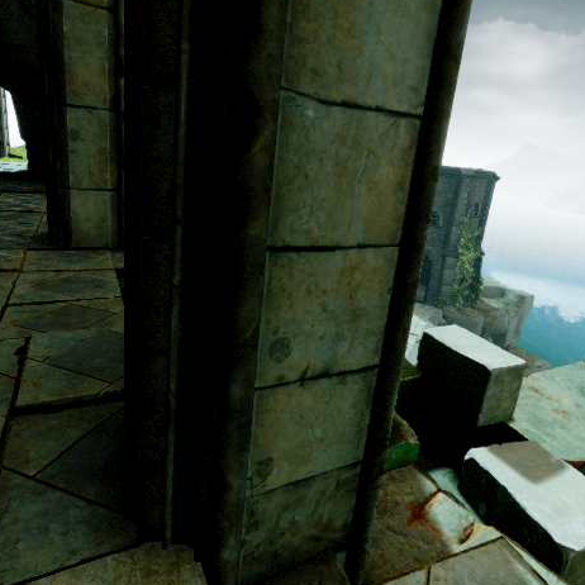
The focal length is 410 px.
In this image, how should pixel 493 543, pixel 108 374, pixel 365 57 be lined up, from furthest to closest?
pixel 108 374
pixel 493 543
pixel 365 57

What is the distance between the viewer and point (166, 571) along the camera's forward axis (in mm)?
1278

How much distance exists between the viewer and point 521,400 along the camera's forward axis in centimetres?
310

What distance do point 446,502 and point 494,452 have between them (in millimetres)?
535

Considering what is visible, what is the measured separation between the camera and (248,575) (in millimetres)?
1344

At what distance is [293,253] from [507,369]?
2061 millimetres

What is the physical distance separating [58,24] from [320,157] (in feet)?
14.5

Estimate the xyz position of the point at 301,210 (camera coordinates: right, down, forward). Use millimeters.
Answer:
(26, -205, 992)

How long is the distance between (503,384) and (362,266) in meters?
1.91

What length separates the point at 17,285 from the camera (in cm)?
345

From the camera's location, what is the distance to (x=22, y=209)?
6337 millimetres

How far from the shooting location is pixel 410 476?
7.10 feet

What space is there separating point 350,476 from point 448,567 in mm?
435

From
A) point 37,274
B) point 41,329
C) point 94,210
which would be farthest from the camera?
point 94,210

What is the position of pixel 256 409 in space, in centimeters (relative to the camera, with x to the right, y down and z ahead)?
(-10, 32, 114)

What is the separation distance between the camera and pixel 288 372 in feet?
3.75

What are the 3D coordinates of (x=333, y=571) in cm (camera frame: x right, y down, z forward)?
(14, 93, 142)

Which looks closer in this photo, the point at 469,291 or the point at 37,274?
the point at 37,274

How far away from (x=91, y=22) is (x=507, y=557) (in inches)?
206

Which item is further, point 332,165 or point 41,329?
point 41,329

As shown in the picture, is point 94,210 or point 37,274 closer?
point 37,274

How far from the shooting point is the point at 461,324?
27373 millimetres

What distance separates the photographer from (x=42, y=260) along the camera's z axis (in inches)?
162
